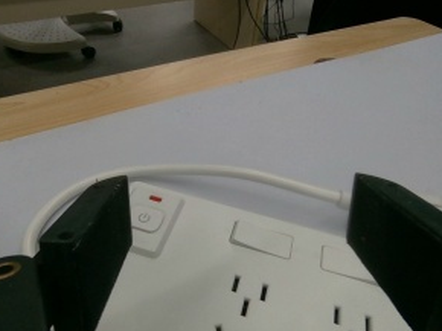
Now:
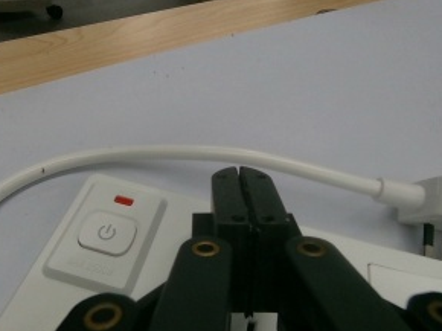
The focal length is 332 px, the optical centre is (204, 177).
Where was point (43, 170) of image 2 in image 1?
[96, 179]
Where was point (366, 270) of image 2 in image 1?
[320, 249]
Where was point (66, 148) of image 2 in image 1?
[112, 166]
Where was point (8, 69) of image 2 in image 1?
[65, 107]
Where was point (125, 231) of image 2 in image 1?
[156, 217]
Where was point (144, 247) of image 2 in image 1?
[168, 228]
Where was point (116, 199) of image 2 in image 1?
[150, 197]
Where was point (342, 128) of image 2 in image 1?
[323, 156]
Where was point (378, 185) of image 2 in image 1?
[339, 195]
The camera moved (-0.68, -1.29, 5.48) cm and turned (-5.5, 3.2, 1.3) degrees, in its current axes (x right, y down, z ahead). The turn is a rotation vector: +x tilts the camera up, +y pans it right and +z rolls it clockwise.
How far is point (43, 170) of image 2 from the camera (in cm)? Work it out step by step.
Same point in image 1: (96, 179)
Lens distortion: small
Corrected for the turn = (96, 179) rotated by (5.5, -3.2, -1.3) degrees = (74, 149)
Shift in x = 74 - 43 = 31 px
Pixels from centre = 74 - 204 = -130 px
Depth = (focal length * move right - pixels from centre * move ahead) / shift = (332 * (-0.68) - (-130) * 5.48) / 31 = (-225.76 - (-712.4)) / 31 = 486.64 / 31 = 15.7 cm
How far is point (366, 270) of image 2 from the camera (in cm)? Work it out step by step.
Same point in image 1: (320, 249)
Lens distortion: small
Corrected for the turn = (320, 249) rotated by (5.5, -3.2, -1.3) degrees = (299, 213)
Shift in x = 299 - 366 = -67 px
Pixels from centre = 299 - 204 = 95 px
Depth = (focal length * move right - pixels from centre * move ahead) / shift = (332 * (-0.68) - 95 * 5.48) / (-67) = (-225.76 - 520.6) / (-67) = -746.36 / (-67) = 11.1 cm
